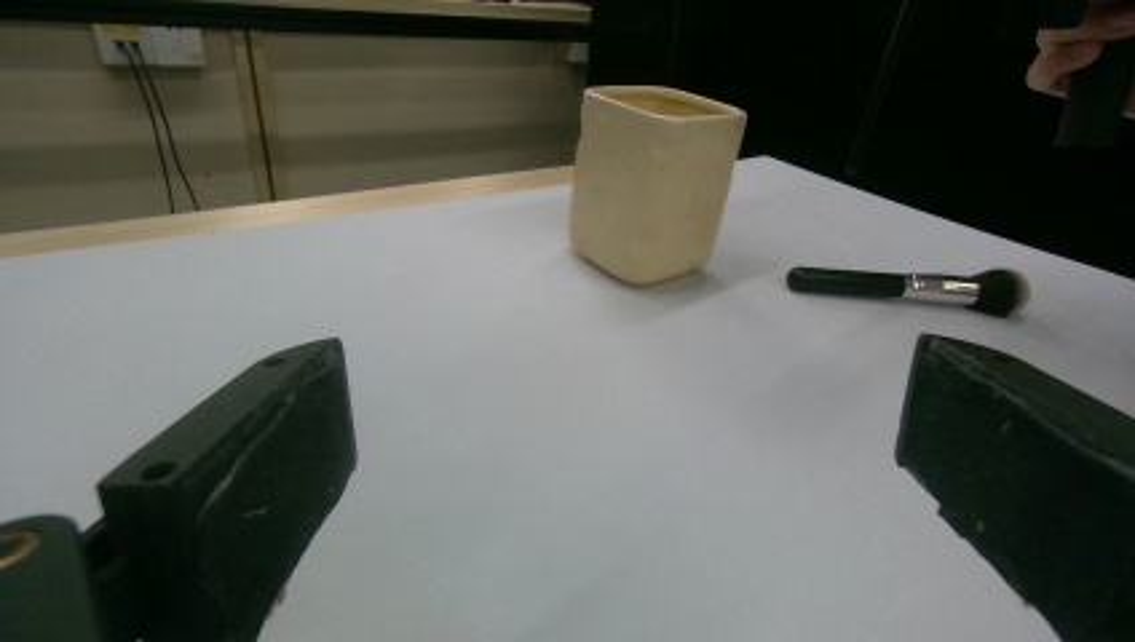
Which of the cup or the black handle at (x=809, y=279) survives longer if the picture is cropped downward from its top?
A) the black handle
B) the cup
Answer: A) the black handle
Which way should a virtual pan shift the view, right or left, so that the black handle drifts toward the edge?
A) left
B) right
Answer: A) left
